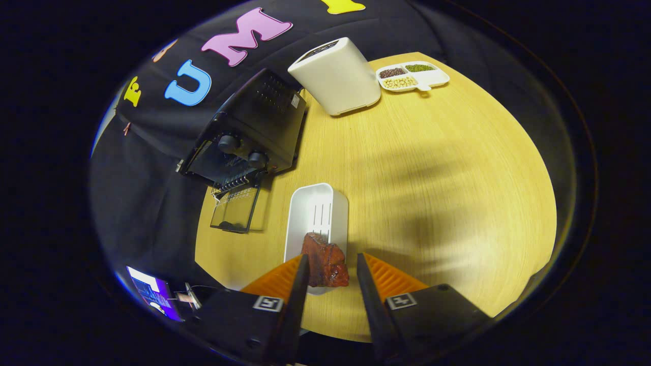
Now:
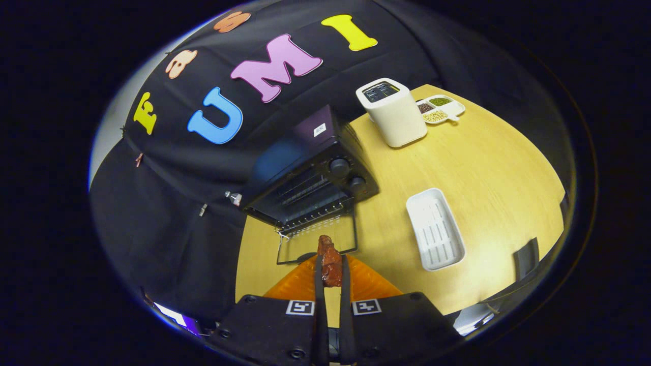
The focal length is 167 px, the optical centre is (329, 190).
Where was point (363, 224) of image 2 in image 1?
[273, 199]
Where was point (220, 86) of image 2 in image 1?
[192, 58]
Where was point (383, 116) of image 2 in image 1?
[305, 78]
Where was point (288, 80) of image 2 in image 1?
[254, 45]
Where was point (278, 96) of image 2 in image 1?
[244, 60]
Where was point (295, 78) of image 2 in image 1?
[262, 42]
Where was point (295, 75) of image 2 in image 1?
[262, 40]
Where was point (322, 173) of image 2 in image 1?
[221, 148]
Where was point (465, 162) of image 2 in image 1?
[410, 148]
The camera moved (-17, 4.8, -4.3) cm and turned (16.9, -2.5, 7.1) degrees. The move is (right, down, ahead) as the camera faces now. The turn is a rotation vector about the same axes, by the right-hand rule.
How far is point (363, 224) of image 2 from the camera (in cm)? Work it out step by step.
Same point in image 1: (273, 199)
Lens distortion: too large to triangulate
Depth ≈ 35.6 cm
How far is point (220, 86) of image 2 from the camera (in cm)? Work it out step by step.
Same point in image 1: (192, 58)
Lens distortion: too large to triangulate
Depth ≈ 49.8 cm
